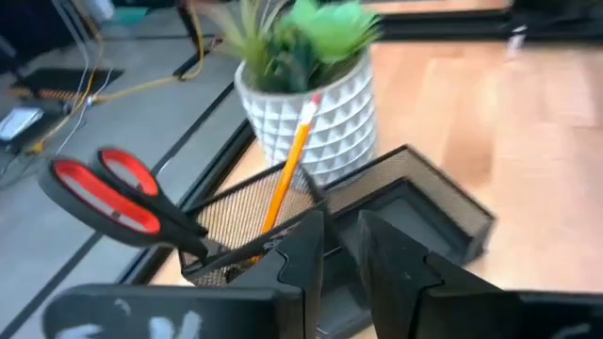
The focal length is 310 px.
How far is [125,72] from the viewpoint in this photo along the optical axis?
2914 mm

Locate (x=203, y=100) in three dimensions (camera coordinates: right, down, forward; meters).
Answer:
(-0.747, -0.533, 2.245)

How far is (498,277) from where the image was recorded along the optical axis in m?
0.24

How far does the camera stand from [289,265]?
0.07 metres

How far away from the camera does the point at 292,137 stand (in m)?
0.28

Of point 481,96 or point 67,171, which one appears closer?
point 67,171

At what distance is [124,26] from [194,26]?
1960 mm

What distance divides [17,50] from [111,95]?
1850 millimetres

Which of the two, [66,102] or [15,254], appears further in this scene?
[66,102]

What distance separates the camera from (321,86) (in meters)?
0.25

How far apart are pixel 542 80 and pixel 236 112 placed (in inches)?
72.46

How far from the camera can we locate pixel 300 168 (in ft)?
0.76

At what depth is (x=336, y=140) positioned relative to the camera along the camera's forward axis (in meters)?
0.28

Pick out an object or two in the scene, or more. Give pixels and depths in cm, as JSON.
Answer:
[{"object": "orange pencil", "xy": [286, 174], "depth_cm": 22.8}]

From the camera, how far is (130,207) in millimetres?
182

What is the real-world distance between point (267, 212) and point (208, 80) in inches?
95.59

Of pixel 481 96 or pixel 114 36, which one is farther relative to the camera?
pixel 114 36

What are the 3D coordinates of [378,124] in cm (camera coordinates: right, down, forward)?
(9.6, -6.2, 39.5)
